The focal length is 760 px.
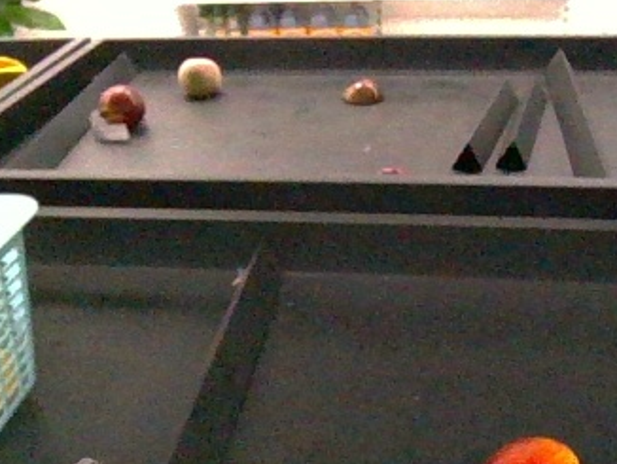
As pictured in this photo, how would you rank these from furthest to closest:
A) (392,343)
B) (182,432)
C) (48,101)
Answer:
(48,101) > (392,343) > (182,432)

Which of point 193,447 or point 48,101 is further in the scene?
point 48,101

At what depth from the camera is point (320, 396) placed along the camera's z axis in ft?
2.379

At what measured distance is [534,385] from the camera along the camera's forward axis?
0.717m

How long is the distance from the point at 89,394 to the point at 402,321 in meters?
0.340

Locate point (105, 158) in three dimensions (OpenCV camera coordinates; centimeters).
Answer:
(-34.7, -12.3, 133.5)

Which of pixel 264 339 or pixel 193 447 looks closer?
pixel 193 447

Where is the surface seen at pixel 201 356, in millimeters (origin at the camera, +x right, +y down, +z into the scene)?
(-112, 132, 792)

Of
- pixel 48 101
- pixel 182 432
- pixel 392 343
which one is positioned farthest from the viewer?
pixel 48 101

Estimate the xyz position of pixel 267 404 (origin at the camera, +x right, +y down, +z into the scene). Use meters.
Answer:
(-0.039, 0.167, 0.720)

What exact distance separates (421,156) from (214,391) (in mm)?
704

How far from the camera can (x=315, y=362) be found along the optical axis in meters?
0.777

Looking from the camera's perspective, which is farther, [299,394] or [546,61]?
[546,61]

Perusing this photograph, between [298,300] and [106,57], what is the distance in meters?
1.123

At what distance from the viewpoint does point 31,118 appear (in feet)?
4.865

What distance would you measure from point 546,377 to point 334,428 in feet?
0.729

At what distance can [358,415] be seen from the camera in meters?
0.697

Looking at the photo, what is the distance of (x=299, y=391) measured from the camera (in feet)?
2.415

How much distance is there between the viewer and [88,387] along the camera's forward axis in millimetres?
750

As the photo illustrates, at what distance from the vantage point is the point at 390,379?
29.26 inches

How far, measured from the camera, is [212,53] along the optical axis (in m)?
1.801

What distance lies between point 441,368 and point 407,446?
0.124 m

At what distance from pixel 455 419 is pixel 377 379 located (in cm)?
9.6
